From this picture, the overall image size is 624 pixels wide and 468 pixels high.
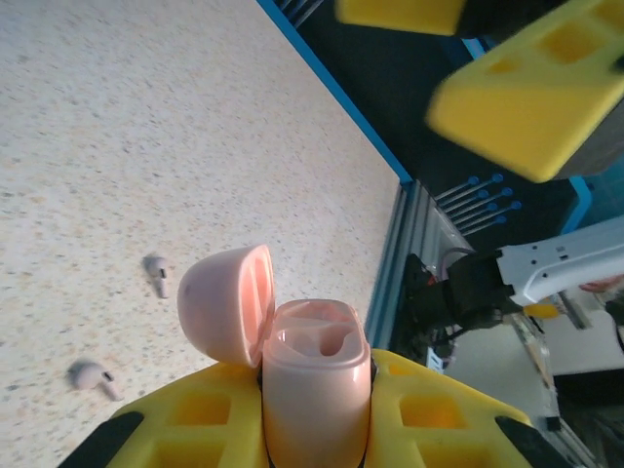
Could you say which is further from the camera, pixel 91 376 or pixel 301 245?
pixel 301 245

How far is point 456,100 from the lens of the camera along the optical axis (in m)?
0.092

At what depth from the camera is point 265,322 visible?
84 mm

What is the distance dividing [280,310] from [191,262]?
0.261 metres

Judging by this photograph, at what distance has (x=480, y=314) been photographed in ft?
1.498

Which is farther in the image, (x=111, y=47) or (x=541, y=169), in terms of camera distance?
(x=111, y=47)

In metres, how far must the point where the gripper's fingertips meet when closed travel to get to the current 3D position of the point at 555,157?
0.081

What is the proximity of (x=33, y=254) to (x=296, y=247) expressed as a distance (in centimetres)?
24.9

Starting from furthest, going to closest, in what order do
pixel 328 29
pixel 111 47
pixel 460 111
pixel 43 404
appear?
1. pixel 328 29
2. pixel 111 47
3. pixel 43 404
4. pixel 460 111

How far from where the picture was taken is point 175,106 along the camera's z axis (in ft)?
1.266

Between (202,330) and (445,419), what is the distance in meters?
0.049

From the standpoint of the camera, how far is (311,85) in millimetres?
606

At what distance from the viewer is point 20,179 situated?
0.261 m

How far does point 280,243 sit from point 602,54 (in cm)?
35.5

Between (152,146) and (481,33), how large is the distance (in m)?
0.288

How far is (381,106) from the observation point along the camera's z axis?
0.701 meters

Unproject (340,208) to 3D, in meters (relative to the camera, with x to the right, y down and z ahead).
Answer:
(0.040, -0.035, 0.530)

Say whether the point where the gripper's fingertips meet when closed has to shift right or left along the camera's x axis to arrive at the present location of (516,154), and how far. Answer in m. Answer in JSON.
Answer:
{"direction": "right", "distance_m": 0.052}

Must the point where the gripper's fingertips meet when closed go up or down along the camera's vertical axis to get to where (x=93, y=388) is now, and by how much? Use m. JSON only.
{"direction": "down", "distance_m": 0.066}

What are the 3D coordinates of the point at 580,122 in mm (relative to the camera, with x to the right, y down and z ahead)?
(61, -25, 86)

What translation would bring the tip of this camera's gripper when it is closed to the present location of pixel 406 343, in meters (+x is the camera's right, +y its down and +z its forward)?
(0.124, 0.112, 0.409)

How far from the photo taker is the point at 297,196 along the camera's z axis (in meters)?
0.472

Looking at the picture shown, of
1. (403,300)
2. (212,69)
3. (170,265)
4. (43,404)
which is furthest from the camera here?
(403,300)

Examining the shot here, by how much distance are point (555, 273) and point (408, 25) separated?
1.233 ft

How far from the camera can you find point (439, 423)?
0.233 ft

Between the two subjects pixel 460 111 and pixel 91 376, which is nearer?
pixel 460 111

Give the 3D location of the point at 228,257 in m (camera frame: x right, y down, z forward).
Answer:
(-0.018, 0.005, 0.080)
